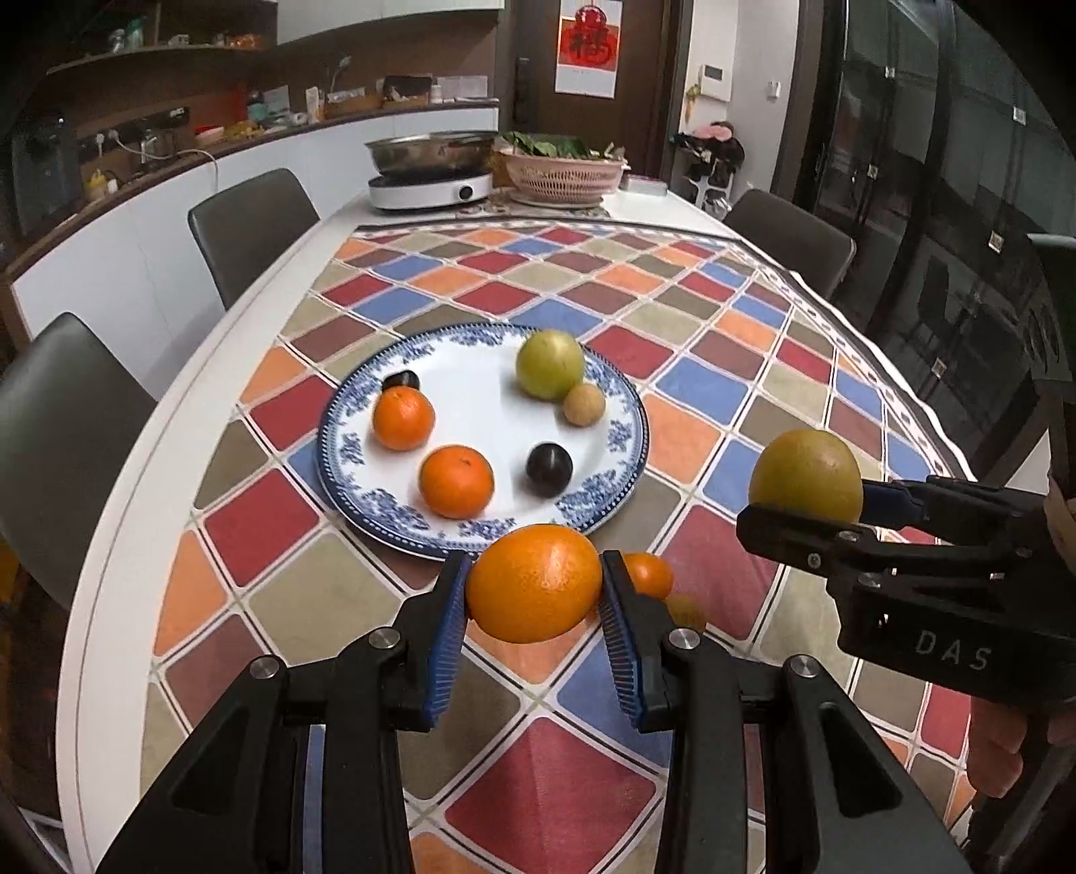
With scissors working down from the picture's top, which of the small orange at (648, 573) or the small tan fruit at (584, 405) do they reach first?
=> the small tan fruit
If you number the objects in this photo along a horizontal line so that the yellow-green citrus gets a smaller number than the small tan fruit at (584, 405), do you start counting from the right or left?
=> right
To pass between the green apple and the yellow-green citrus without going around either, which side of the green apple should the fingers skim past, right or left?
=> right
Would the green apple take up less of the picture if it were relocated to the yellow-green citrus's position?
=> no
